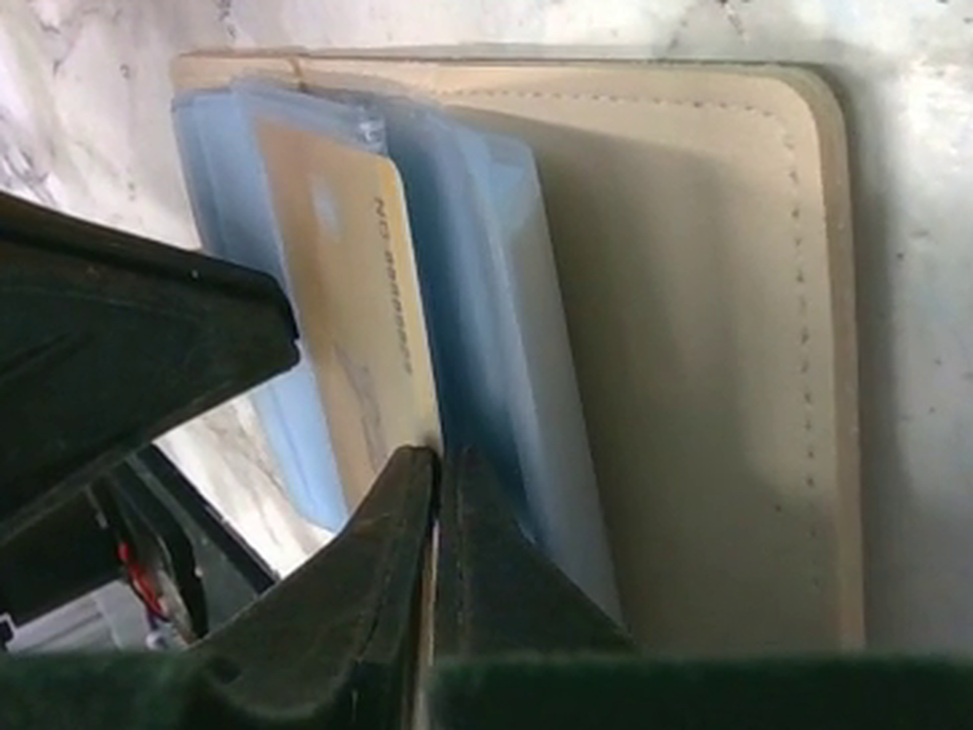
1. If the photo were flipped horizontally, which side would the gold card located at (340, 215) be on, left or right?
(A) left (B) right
B
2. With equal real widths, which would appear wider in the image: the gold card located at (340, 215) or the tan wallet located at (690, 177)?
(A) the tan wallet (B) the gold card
A
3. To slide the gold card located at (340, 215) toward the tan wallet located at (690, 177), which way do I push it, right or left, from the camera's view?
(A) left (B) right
B
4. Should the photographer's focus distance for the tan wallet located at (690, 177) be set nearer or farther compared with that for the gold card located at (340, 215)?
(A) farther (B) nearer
B
